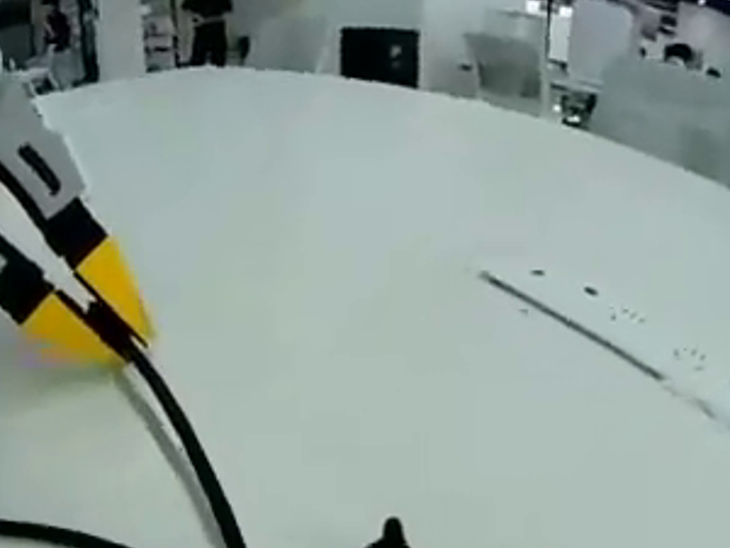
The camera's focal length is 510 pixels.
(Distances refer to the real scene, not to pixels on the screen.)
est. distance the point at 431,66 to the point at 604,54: 0.999 m
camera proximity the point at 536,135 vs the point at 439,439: The point at 439,439
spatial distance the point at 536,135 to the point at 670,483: 0.673 m
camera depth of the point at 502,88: 2.363 m
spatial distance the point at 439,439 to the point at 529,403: 0.048 m
